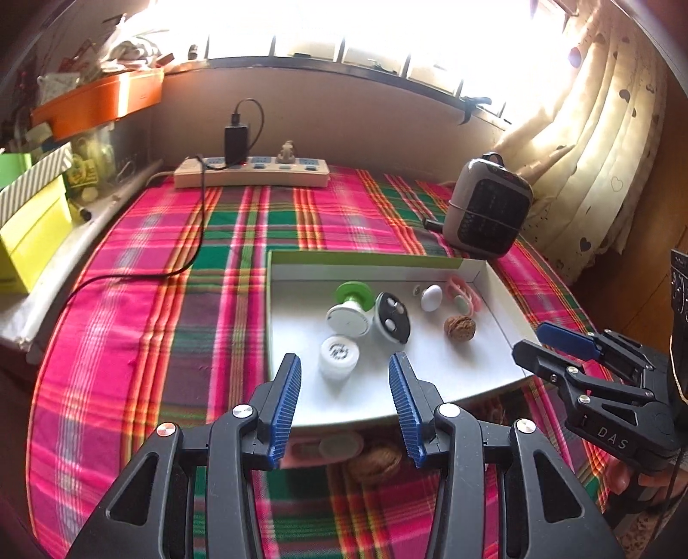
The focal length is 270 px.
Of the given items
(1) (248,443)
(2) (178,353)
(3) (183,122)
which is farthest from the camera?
(3) (183,122)

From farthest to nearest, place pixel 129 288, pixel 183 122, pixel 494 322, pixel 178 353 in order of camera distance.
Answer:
pixel 183 122 > pixel 494 322 > pixel 129 288 > pixel 178 353

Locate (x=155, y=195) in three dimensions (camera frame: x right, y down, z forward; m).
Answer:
(-0.290, -0.149, 0.312)

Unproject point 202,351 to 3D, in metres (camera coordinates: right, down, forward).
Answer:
(-0.105, 0.044, 0.174)

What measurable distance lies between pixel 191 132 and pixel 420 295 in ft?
1.740

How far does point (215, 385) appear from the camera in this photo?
15.9 centimetres

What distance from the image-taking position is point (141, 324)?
17.2 cm

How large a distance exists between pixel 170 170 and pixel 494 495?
674mm

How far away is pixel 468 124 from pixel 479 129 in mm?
34

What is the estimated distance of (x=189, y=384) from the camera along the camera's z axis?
15.4 centimetres

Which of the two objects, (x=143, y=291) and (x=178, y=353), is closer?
(x=178, y=353)

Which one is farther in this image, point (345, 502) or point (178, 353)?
point (178, 353)

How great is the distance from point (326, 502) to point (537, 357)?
15.6cm

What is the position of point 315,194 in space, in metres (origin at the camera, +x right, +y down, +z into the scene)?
(-0.042, -0.147, 0.375)

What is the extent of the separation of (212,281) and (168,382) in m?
0.103

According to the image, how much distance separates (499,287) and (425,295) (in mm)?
97

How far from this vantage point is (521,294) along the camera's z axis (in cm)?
31.1

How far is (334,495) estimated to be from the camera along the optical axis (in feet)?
0.413

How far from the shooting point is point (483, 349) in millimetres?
226

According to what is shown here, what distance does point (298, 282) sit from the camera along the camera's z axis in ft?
0.784

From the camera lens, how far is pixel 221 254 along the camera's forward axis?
0.248 m

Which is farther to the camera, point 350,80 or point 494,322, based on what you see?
point 350,80

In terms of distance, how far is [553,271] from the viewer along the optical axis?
402 millimetres
